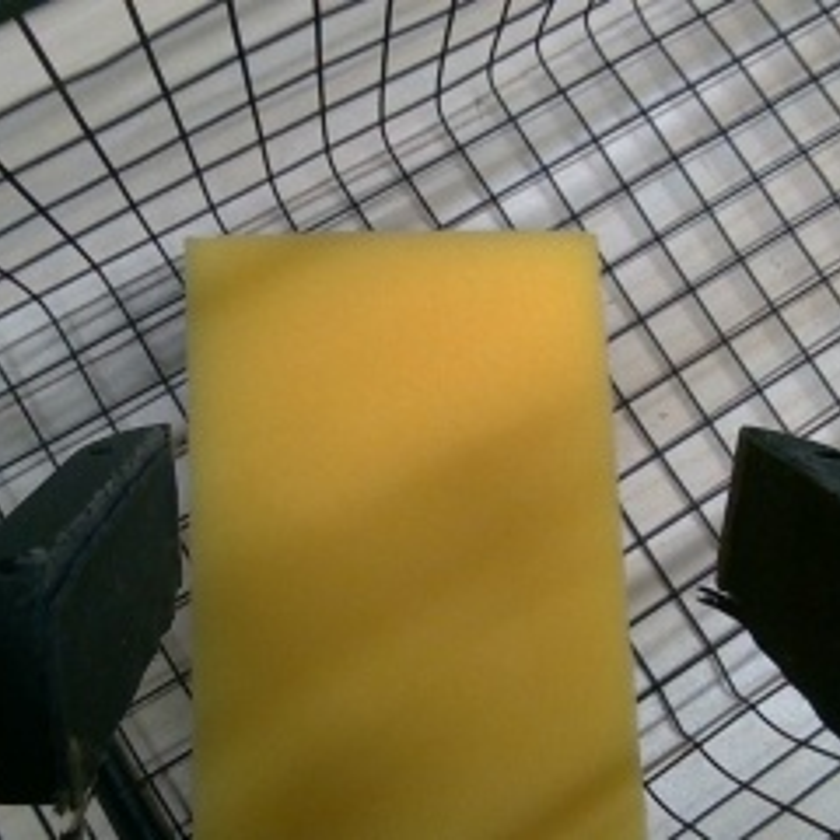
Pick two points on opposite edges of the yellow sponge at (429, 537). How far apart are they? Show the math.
Real span ≈ 6.6 cm
Opposite edges: (195, 541), (619, 534)
Span in pixels = √((619 − 195)² + (541 − 534)²) = 424 px
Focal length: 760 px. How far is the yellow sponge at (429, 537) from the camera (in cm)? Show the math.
Distance = focal length × real span / span in pixels = 760 × 6.6 / 424 = 11.8 cm
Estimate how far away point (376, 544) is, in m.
0.117
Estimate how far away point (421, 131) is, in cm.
16.2
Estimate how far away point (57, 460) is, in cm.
14.8
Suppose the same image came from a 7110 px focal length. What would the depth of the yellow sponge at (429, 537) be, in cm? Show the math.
Distance = focal length × real span / span in pixels = 7110 × 6.6 / 424 = 110.7 cm
